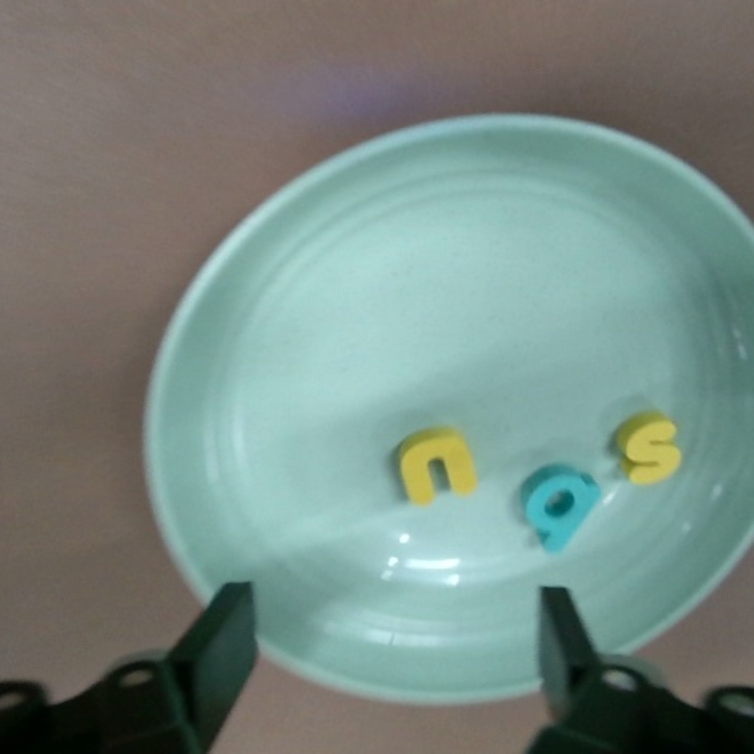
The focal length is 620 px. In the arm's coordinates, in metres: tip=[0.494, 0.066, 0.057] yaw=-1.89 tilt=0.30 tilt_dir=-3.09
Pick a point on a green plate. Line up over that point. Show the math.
Green plate: at (726, 288)
Going straight down, the gripper lands at: (390, 498)
Error right in the picture ≈ 0.103 m
Error up in the picture ≈ 0.073 m
Picture right, in the arm's axes = (cos(yaw), sin(yaw)) = (cos(-1.89), sin(-1.89)) = (-0.314, -0.949)
Picture up, in the arm's axes = (-sin(yaw), cos(yaw)) = (0.949, -0.314)
Move = error right · picture right + error up · picture up = 0.103 · (-0.314, -0.949) + 0.073 · (0.949, -0.314) = (0.037, -0.121) m
Target = tip + move = (0.494, 0.066) + (0.037, -0.121) = (0.531, -0.055) m
Length of the move = √(0.037² + (-0.121)²) = 0.127 m
Lined up before moving (within 0.02 m)? 0.127 ≥ 0.02, so no
